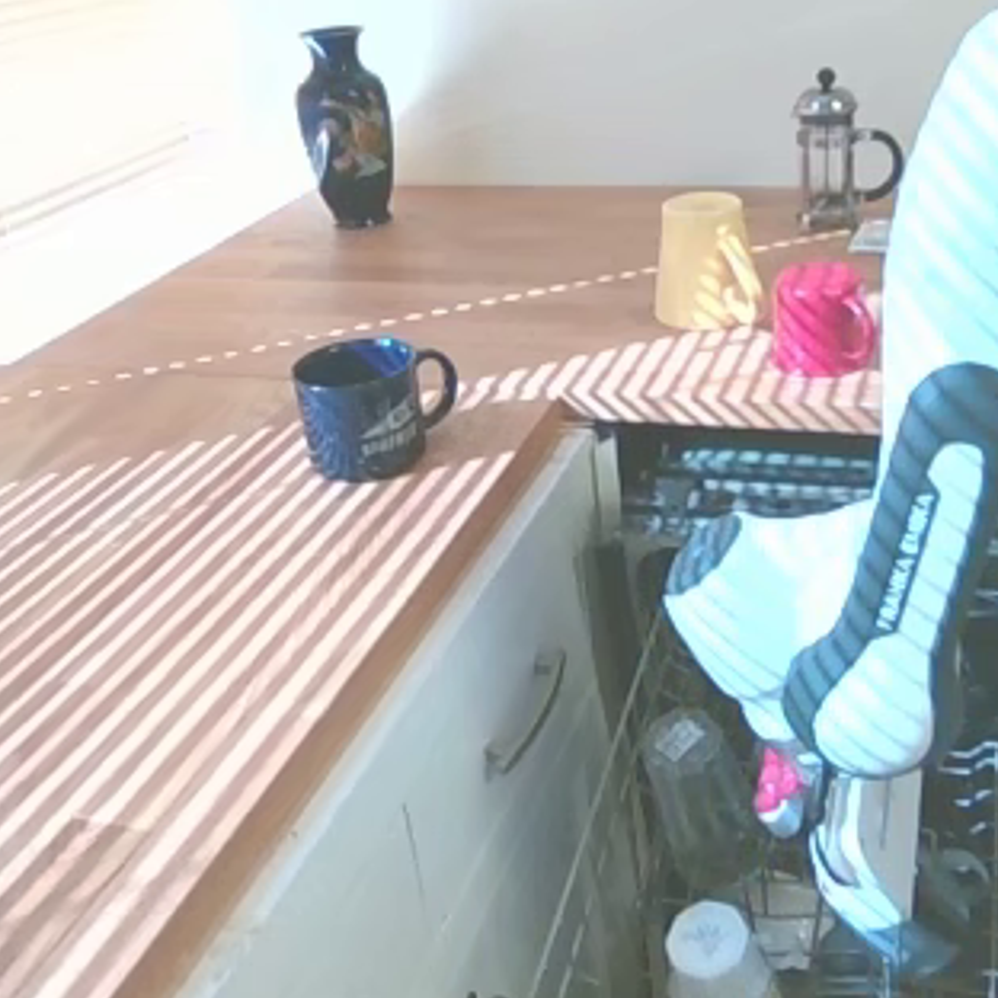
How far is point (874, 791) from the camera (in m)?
0.837
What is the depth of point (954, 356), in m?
0.627
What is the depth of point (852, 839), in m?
0.787
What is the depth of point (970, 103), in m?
0.605
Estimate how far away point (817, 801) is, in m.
0.801
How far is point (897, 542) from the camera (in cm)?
64.8
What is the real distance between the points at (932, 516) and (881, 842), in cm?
28.8
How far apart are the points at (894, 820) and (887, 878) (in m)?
0.045
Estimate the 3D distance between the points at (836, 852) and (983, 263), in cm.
39.4
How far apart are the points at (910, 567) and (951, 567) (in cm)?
2.1
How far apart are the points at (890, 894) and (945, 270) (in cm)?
41.4
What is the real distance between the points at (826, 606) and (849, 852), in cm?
17.4
